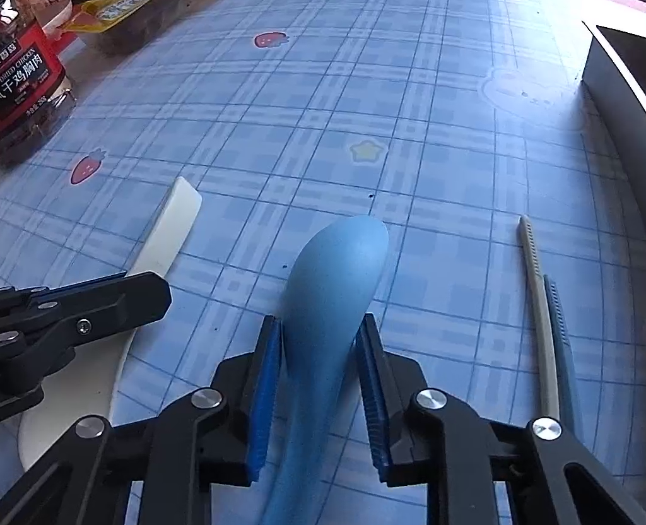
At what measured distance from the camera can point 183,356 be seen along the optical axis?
13.9 centimetres

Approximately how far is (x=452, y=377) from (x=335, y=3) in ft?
0.980

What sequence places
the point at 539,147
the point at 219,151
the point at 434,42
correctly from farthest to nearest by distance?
the point at 434,42
the point at 219,151
the point at 539,147

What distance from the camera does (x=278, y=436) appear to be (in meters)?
0.120

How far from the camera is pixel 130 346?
0.143m

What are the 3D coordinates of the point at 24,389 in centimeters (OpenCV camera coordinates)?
(-7.4, 3.4, 7.3)

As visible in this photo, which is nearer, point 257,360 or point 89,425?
point 89,425

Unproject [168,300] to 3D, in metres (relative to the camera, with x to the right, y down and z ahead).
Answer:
(-0.059, 0.015, 0.140)

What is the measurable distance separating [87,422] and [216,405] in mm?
29

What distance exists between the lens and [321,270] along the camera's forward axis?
12.3 centimetres

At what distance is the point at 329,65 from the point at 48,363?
22.0 cm

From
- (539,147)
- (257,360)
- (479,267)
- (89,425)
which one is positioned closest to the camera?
(89,425)

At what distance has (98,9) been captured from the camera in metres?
0.265

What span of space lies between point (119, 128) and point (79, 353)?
15.8 centimetres

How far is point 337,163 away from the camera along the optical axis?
0.582ft

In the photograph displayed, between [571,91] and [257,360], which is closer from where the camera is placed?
[257,360]

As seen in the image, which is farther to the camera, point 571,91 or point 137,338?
point 571,91

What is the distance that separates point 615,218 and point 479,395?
4.13 inches

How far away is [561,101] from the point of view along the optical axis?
0.594 ft

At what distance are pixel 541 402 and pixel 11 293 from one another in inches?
7.93

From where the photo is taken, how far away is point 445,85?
0.198m

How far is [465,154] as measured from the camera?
17.0cm

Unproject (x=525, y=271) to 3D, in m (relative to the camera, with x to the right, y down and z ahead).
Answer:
(0.078, 0.005, 0.136)
